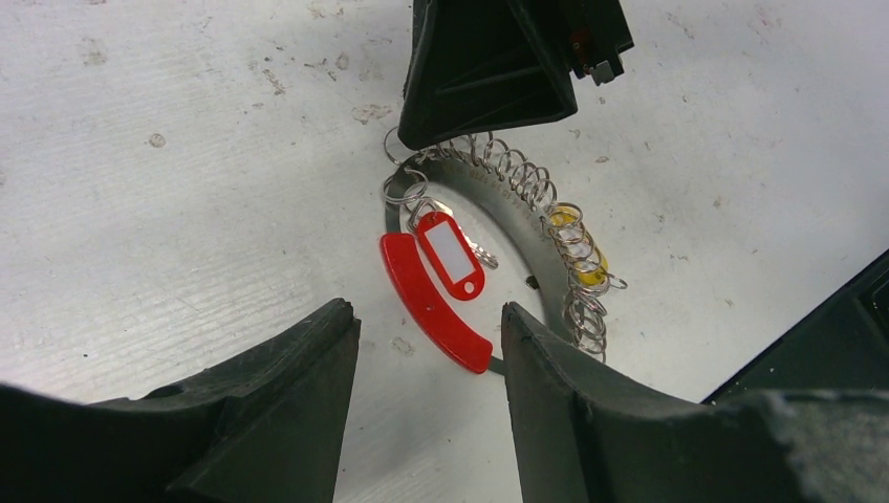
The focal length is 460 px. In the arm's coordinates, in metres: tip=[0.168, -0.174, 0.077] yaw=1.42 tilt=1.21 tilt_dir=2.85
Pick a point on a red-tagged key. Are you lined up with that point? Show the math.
Red-tagged key: pixel (449, 254)
Where the gripper would land if lowered vertically: (379, 334)
Offset right in the picture ≈ 0.034 m
Offset up in the picture ≈ 0.043 m
Picture right, in the arm's axes = (cos(yaw), sin(yaw)) = (cos(1.42), sin(1.42)) = (0.150, 0.989)
Picture up, in the arm's axes = (-sin(yaw), cos(yaw)) = (-0.989, 0.150)
Move = offset right · picture right + offset up · picture up = 0.034 · (0.150, 0.989) + 0.043 · (-0.989, 0.150) = (-0.037, 0.040) m
Target = tip + move = (0.168, -0.174) + (-0.037, 0.040) = (0.131, -0.134) m
Distance to move = √((-0.037)² + 0.040²) = 0.054 m
Lined up (within 0.02 m)? 0.054 ≥ 0.02, so no
